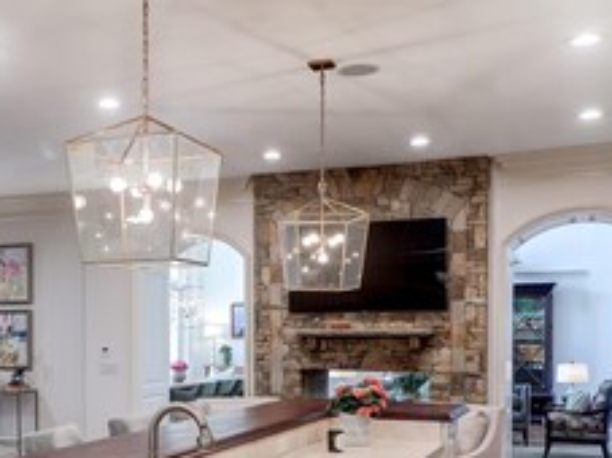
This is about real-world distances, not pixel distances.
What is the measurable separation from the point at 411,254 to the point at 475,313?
73cm

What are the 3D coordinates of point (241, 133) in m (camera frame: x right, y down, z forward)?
(-0.49, -0.67, 6.29)

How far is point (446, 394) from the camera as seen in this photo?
7329mm

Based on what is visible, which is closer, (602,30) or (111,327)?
(602,30)

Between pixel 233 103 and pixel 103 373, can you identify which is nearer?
pixel 233 103

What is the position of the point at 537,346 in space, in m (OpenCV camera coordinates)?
(3.44, 1.85, 13.53)

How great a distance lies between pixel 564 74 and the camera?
509cm

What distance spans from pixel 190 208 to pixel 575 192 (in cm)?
506

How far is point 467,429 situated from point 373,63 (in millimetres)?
2234

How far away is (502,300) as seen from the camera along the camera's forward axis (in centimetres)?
742

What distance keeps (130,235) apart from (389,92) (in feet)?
9.45

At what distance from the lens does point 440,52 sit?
463 centimetres

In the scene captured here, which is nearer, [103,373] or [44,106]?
[44,106]

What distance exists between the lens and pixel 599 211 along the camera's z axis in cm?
722

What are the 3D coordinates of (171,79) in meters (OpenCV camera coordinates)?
(-0.77, -0.82, 4.85)

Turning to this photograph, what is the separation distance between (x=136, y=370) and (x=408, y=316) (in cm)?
264

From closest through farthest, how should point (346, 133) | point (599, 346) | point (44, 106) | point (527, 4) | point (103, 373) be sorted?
point (527, 4) → point (44, 106) → point (346, 133) → point (103, 373) → point (599, 346)

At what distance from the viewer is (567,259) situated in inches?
545

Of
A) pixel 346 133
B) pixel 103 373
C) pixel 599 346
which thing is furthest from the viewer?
pixel 599 346

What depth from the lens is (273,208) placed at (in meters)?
7.89

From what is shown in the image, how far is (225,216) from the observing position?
8.09 metres

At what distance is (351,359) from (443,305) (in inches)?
36.8

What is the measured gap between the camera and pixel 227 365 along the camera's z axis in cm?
1114
